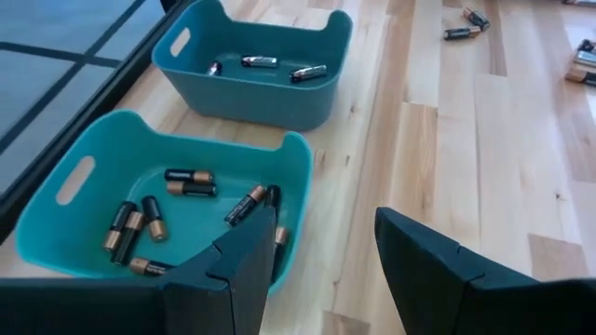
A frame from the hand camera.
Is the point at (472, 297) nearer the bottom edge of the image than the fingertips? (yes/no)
yes

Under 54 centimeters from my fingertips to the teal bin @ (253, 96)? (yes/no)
yes

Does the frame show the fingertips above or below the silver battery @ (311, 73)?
below

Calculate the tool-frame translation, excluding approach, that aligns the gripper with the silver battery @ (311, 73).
0.3 centimeters to the right, 4.1 centimeters up

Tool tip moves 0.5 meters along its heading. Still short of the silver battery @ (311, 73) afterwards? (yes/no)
no

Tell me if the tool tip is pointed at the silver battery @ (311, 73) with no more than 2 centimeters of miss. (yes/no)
no

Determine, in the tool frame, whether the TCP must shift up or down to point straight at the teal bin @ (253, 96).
up

